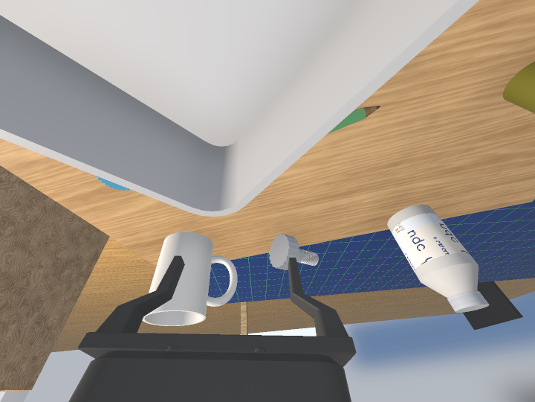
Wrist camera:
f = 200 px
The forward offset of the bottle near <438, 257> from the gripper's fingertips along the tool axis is 2.7 inches.
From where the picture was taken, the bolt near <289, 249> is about 10.5 inches away.
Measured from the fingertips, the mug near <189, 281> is 5.6 inches away.
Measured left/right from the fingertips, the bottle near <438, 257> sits 8.3 inches right.
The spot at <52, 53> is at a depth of 4.7 inches.
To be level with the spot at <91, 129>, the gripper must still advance 1.4 inches.
